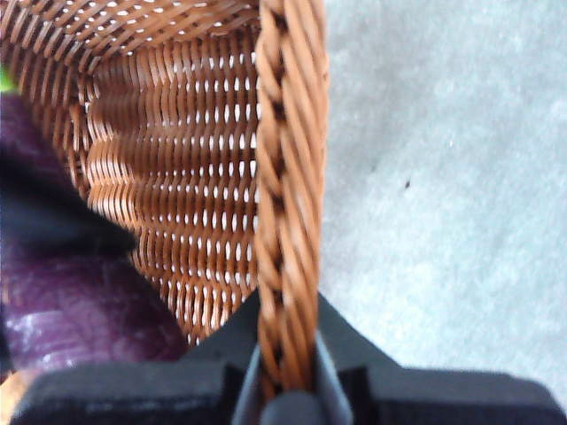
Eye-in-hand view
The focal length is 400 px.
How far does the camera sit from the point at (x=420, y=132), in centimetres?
Roughly 24.2 centimeters from the viewpoint.
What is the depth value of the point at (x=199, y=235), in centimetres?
Roughly 19.6 centimeters from the viewpoint.
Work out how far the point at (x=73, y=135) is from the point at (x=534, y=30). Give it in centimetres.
About 27.1 centimeters.
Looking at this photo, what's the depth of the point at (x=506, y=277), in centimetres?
The depth is 21.1 centimeters.
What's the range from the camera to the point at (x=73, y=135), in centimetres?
The camera is 24.5 centimeters from the point at (x=73, y=135).
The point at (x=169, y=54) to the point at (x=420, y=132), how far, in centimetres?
It's about 15.0 centimeters.
